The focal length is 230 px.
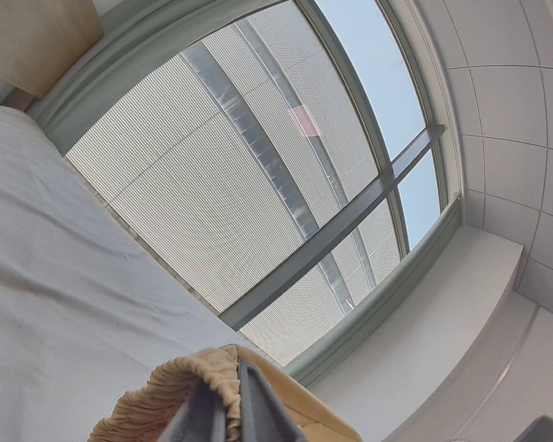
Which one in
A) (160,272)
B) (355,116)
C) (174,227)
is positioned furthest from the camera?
(355,116)

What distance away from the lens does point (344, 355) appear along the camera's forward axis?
1.808 meters

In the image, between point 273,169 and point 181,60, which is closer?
point 181,60

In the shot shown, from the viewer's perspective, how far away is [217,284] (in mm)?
1349

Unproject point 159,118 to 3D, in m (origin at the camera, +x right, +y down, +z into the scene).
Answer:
(-0.542, -0.518, 0.959)

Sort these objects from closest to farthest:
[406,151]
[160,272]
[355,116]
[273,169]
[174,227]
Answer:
1. [160,272]
2. [174,227]
3. [273,169]
4. [355,116]
5. [406,151]

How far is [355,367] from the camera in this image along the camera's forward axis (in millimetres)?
1768

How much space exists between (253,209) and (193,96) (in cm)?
70.7

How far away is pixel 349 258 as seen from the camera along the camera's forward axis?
69.17 inches

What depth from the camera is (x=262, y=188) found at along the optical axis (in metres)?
1.343

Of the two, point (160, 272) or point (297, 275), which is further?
point (297, 275)

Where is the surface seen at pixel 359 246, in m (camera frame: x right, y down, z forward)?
(0.665, 0.193, 1.793)

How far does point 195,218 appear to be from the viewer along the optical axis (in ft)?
3.862

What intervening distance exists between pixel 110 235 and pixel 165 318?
0.370 meters

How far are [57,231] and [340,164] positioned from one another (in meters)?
1.629

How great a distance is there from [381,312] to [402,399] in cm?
77.2

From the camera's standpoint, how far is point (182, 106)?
1.005 m

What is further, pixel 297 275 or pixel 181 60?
pixel 297 275

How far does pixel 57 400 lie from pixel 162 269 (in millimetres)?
856

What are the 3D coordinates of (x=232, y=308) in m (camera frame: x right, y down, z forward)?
(-0.287, 0.593, 1.430)

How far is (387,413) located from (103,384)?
2070 millimetres

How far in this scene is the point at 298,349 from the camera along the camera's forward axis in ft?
5.652

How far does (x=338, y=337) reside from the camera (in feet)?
5.632
